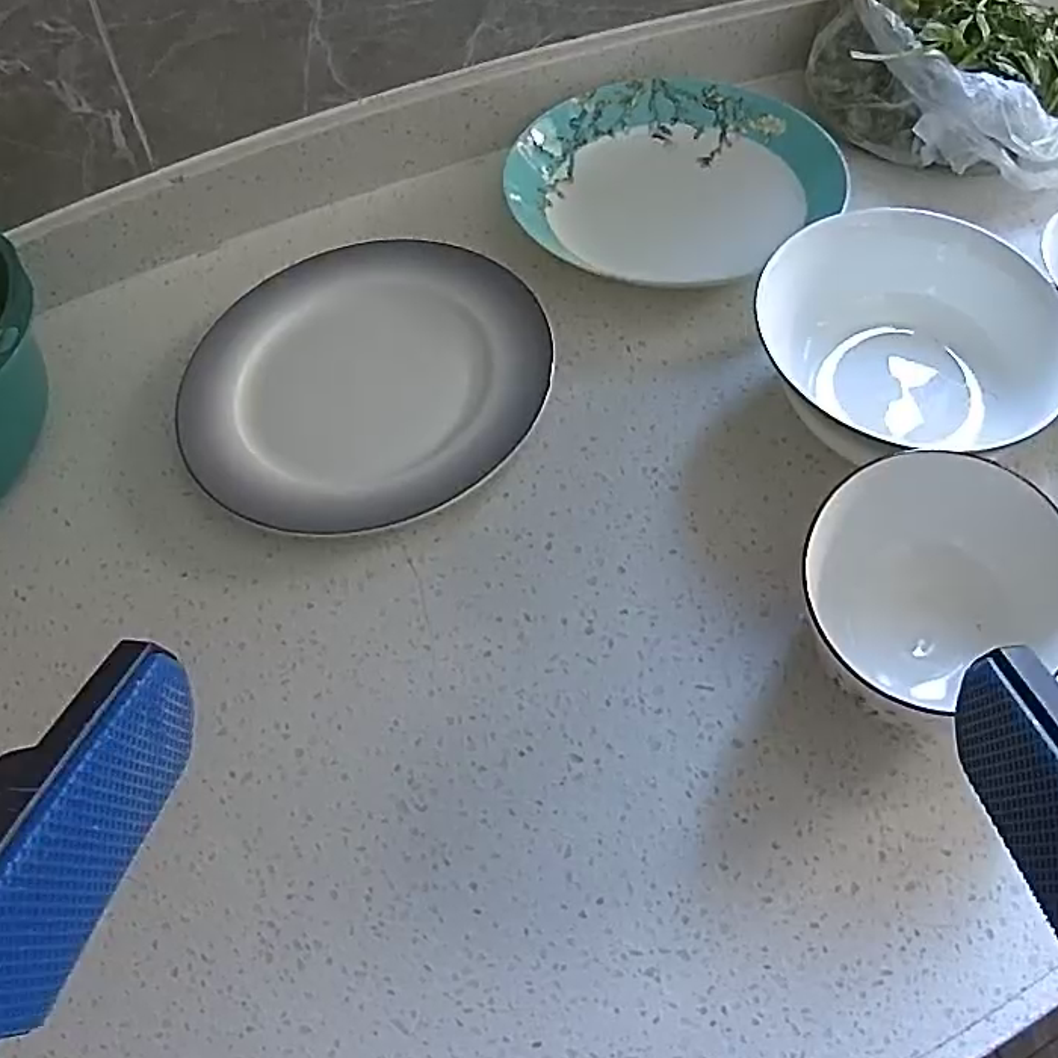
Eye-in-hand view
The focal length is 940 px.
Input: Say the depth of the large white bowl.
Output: about 47.0 centimeters
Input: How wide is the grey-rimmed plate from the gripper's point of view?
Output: about 20.0 centimeters
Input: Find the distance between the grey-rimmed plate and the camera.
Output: about 47.1 centimeters
